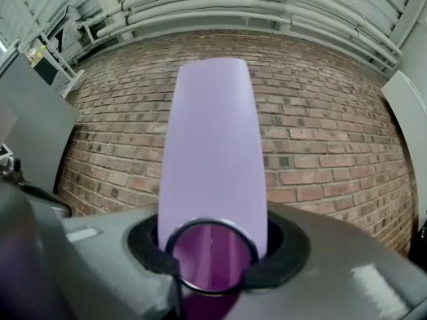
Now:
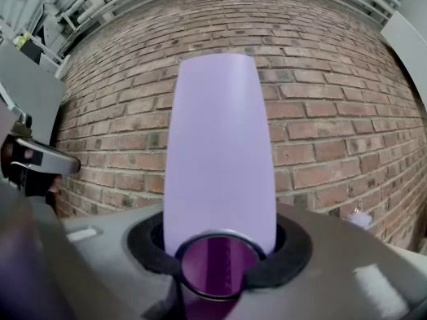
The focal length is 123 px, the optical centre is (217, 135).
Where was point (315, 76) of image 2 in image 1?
[312, 161]
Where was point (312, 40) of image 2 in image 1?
[316, 117]
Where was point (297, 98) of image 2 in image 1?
[292, 184]
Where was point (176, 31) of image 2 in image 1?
hidden
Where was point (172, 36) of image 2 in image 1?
hidden
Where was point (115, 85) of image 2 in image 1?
[132, 137]
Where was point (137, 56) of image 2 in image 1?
[155, 109]
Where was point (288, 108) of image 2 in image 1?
[283, 194]
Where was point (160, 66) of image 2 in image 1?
hidden
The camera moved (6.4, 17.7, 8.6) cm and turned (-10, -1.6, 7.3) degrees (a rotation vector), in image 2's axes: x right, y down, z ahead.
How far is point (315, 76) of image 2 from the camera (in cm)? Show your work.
Same point in image 1: (312, 161)
Lens distortion: too large to triangulate
Depth by eye ≈ 31.9 cm
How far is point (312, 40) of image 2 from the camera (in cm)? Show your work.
Same point in image 1: (316, 117)
Lens distortion: too large to triangulate
Depth by eye ≈ 36.8 cm
